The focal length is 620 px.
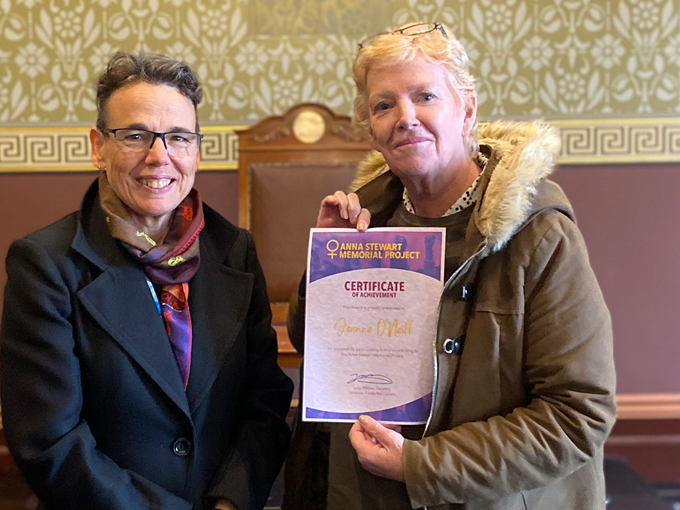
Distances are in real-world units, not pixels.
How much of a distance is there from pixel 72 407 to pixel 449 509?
26.8 inches

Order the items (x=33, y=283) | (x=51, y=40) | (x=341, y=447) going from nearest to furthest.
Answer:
1. (x=33, y=283)
2. (x=341, y=447)
3. (x=51, y=40)

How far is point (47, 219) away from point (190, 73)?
1702mm

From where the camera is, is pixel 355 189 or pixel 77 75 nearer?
pixel 355 189

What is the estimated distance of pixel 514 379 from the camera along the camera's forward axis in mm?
1074

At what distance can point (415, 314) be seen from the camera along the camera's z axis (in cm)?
112

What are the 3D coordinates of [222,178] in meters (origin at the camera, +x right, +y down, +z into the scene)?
(-0.50, -0.33, 2.62)

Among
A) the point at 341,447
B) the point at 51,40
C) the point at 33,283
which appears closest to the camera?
the point at 33,283

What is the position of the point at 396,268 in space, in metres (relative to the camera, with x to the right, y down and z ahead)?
(0.10, 0.02, 1.13)

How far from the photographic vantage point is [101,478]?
1057mm

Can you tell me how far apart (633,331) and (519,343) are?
1896mm

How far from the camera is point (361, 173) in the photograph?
1.45 metres

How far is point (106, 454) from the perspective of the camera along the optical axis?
113 centimetres

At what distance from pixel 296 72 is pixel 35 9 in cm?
109

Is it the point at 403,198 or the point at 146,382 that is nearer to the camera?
the point at 146,382

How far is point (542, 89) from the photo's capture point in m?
2.59

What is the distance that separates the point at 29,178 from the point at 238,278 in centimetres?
177

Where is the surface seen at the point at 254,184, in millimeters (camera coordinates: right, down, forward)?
(-336, -277, 2439)

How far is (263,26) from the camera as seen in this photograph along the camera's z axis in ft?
8.37

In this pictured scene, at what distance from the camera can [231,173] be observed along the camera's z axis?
262 centimetres

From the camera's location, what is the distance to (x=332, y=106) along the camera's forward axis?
2610 mm

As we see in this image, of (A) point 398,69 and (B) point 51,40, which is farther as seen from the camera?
(B) point 51,40

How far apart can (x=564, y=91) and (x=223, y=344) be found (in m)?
2.00
